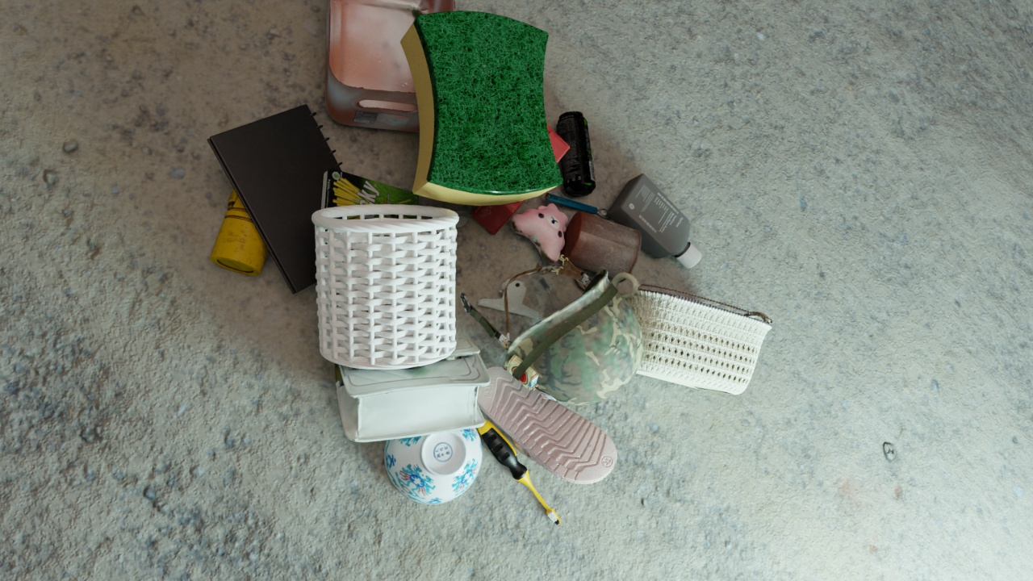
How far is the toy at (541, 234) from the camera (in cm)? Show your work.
Opposite edges: (513, 215), (560, 257)
Physical size ~ 10.1 cm
Size in pixels = sqrt((560 - 513)**2 + (257 - 215)**2) = 63 px
Focal length ~ 740 px
Depth = focal length * physical size / size in pixels = 740 * 10.1 / 63 = 118.6 cm
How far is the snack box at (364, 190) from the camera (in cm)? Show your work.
Opposite edges: (323, 196), (418, 196)
Physical size ~ 13.9 cm
Size in pixels = 418 - 323 = 95 px
Depth = focal length * physical size / size in pixels = 740 * 13.9 / 95 = 108.3 cm
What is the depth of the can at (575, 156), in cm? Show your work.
Opposite edges: (569, 111), (581, 197)
Physical size ~ 14.4 cm
Size in pixels = sqrt((581 - 569)**2 + (197 - 111)**2) = 87 px
Depth = focal length * physical size / size in pixels = 740 * 14.4 / 87 = 122.5 cm
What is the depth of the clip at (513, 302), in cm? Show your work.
Opposite edges: (478, 300), (541, 315)
Physical size ~ 10.1 cm
Size in pixels = sqrt((541 - 478)**2 + (315 - 300)**2) = 65 px
Depth = focal length * physical size / size in pixels = 740 * 10.1 / 65 = 115.0 cm
